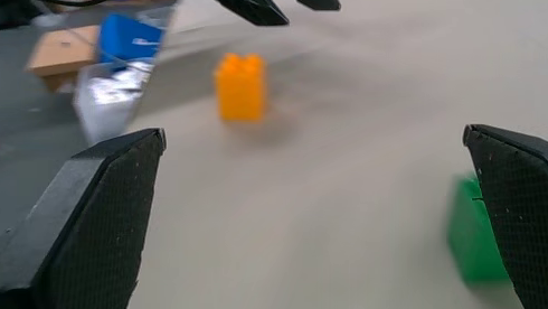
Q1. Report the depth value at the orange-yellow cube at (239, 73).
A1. 313 mm

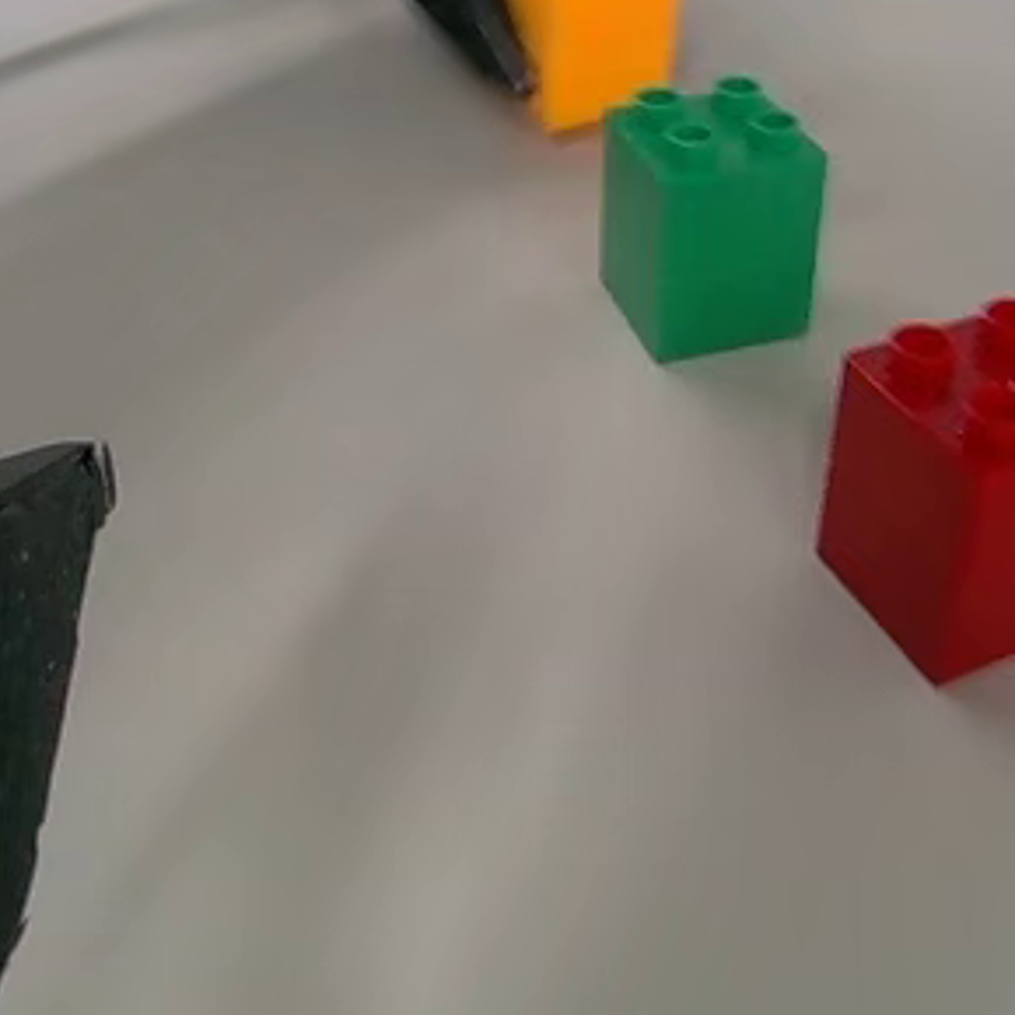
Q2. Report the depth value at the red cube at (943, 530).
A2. 179 mm

